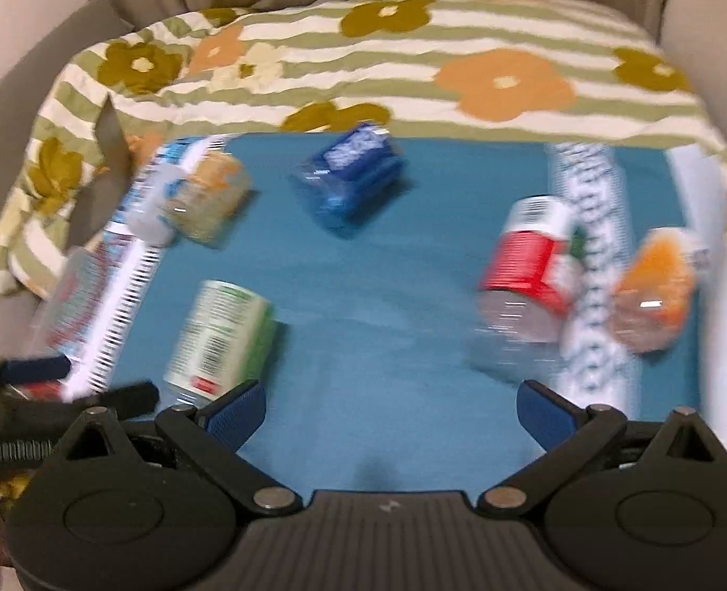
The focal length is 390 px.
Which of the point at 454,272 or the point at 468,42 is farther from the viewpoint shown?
the point at 468,42

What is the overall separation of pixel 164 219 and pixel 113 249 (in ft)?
0.40

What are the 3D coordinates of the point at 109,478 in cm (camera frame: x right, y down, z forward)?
(-4.7, 3.3, 5.5)

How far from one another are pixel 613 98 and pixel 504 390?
27.02 inches

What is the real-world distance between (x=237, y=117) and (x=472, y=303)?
753 mm

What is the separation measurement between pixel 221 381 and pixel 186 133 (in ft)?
2.68

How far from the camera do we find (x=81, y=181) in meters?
0.85

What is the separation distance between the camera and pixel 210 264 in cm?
36.6

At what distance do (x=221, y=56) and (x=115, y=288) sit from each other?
96.1 centimetres

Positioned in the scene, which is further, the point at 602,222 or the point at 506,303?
the point at 602,222

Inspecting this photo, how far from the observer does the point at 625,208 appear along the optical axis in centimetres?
29.5

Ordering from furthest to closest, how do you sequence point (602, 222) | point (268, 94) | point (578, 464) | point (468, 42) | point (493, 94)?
point (268, 94), point (468, 42), point (493, 94), point (602, 222), point (578, 464)

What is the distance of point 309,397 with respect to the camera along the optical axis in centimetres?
28.4

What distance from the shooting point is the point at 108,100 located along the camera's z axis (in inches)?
27.79

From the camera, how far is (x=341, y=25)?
0.90 metres

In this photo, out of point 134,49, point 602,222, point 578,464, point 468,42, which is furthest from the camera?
point 134,49

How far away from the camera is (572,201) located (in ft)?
1.02

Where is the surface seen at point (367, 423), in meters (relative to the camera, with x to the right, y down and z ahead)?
(0.002, 0.090, 0.265)

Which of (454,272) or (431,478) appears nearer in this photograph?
(431,478)

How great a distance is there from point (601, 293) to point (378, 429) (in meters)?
0.20

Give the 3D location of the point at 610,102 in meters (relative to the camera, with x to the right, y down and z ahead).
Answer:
(0.475, -0.379, 0.587)

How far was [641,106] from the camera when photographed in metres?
0.56

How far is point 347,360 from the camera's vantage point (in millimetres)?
291
